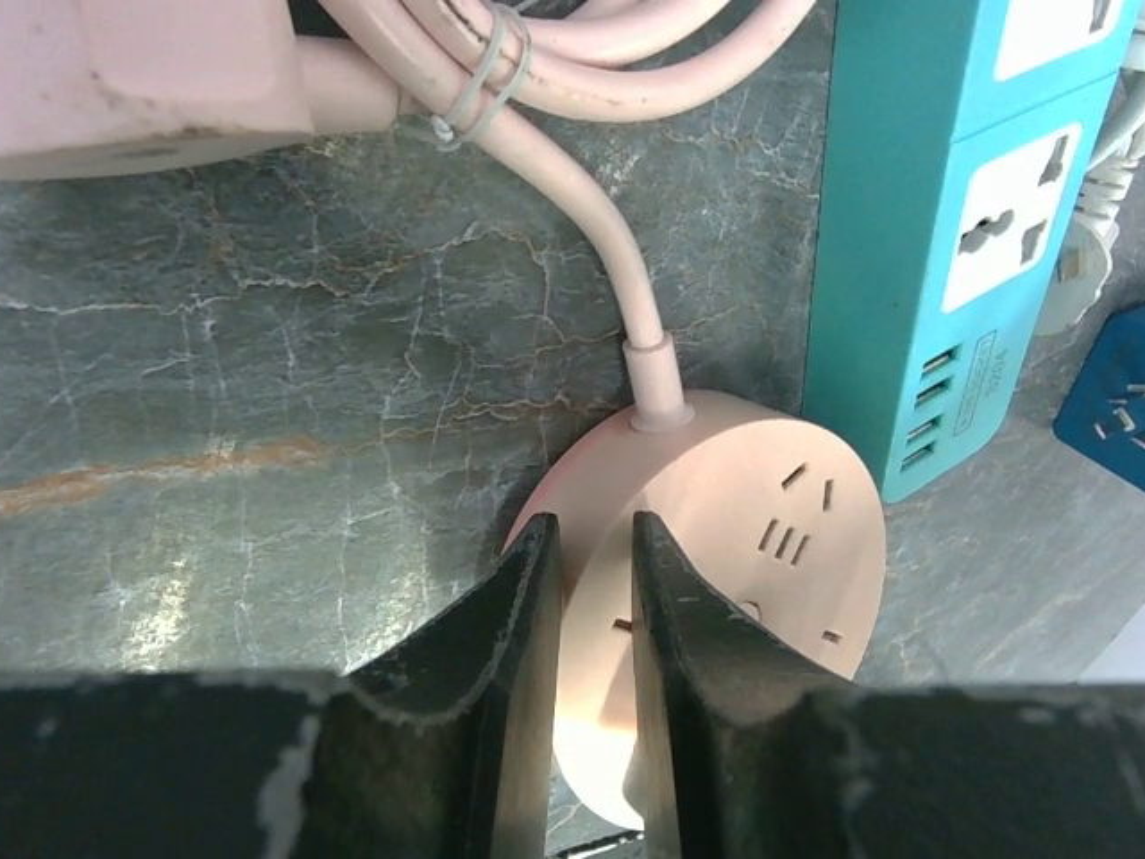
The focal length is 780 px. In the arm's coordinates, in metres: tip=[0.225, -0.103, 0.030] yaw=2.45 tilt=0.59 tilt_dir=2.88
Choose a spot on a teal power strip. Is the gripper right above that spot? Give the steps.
Teal power strip: at (972, 81)
Going straight down, the gripper lands at: (585, 520)
Offset right in the picture ~ 0.074 m
Offset up in the picture ~ 0.073 m
Picture right, in the arm's axes = (cos(yaw), sin(yaw)) = (cos(2.45), sin(2.45)) = (-0.770, 0.638)
Picture up, in the arm's axes = (-sin(yaw), cos(yaw)) = (-0.638, -0.770)
Move = offset right * picture right + offset up * picture up = 0.074 * (-0.770, 0.638) + 0.073 * (-0.638, -0.770) = (-0.104, -0.009) m
Goal = tip + move = (0.225, -0.103) + (-0.104, -0.009) = (0.121, -0.112) m
Distance to move = sqrt((-0.104)**2 + (-0.009)**2) = 0.104 m
Lined up (within 0.02 m)? 0.104 >= 0.02, so no
